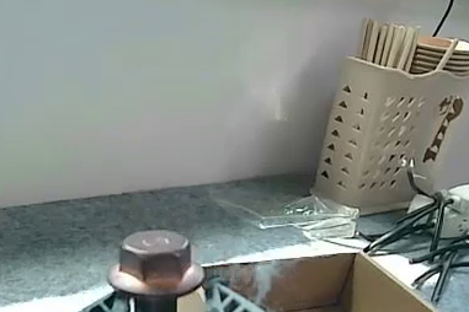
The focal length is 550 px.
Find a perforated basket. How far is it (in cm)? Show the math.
Position in the image: (392, 116)
Opposite edges: (375, 211), (409, 74)
Apparent size = sqrt((409 - 375)**2 + (211 - 74)**2) = 141 px
Real size ~ 15.2 cm
Distance = focal length * real size / apparent size = 550 * 15.2 / 141 = 59.3 cm
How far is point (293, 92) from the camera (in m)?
0.633
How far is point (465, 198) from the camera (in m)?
0.563
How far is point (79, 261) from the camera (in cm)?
44.5
